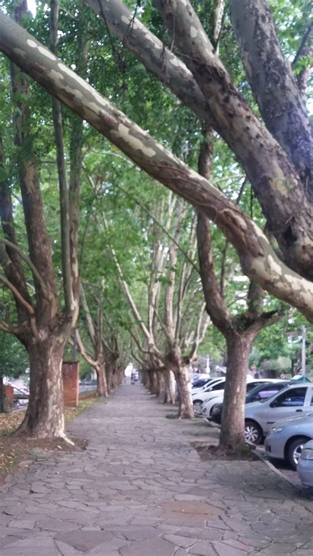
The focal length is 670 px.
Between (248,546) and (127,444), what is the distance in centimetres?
894

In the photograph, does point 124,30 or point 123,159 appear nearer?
point 124,30

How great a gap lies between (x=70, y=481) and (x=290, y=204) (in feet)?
21.9

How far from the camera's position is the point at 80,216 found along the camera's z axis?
1898 centimetres

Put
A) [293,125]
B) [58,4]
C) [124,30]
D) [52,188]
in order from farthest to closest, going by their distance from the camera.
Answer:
[52,188]
[58,4]
[124,30]
[293,125]

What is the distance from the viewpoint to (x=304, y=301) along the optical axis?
5.51 metres

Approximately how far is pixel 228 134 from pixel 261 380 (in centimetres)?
1887

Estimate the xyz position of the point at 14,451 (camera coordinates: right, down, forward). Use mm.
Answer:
(-2750, 3350, 12930)

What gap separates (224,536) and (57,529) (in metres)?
1.89

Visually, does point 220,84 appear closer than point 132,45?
Yes

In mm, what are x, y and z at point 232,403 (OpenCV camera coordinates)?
(1569, 2597, 13883)

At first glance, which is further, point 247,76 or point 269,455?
point 269,455

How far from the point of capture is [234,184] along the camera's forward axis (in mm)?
17125

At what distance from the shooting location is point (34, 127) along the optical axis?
13.3 metres

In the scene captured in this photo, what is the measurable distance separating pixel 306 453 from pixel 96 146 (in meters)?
9.04

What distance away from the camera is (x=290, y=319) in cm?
1862

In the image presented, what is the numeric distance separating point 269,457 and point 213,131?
6.36m

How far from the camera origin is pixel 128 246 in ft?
65.5

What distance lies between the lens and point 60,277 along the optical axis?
1952 cm

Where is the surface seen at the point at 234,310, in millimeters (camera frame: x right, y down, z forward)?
(2753, 1136, 23734)

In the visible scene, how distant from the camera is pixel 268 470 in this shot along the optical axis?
1189 cm

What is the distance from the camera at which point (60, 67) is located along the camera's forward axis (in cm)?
584

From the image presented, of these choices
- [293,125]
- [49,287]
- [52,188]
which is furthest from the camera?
[52,188]
